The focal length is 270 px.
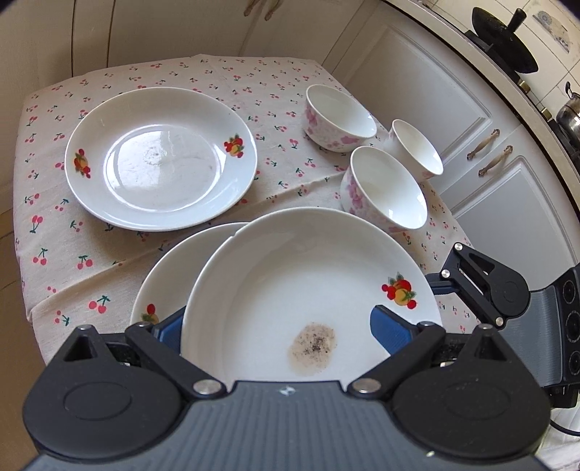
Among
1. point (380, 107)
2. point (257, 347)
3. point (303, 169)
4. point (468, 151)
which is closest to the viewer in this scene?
point (257, 347)

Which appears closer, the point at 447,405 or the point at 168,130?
the point at 447,405

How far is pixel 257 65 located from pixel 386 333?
1.497 feet

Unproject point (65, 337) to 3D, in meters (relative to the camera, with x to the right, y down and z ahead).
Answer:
(-0.161, 0.067, 0.138)

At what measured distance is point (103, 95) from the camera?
0.24m

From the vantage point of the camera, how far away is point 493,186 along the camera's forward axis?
0.62 m

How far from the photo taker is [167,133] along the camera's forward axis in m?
0.25

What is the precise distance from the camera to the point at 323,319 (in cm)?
17.5

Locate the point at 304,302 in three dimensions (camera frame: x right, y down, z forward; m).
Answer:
(0.011, 0.038, 0.173)

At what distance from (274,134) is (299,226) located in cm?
20.5

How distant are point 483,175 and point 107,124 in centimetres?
87.6

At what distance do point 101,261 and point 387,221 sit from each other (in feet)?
0.84

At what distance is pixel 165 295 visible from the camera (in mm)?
166

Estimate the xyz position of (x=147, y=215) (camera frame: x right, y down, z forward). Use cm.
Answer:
(-11.6, -2.4, 20.2)

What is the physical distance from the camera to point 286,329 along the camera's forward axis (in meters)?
0.16

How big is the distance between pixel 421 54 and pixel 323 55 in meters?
0.37

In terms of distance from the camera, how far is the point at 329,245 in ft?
0.59

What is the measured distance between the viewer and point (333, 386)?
2.36 inches

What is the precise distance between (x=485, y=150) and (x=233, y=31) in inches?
30.65

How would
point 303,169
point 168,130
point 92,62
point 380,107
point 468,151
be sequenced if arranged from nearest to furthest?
point 168,130
point 303,169
point 92,62
point 468,151
point 380,107

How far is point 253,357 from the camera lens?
0.473 feet

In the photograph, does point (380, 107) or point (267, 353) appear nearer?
point (267, 353)

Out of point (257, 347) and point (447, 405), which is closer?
point (447, 405)
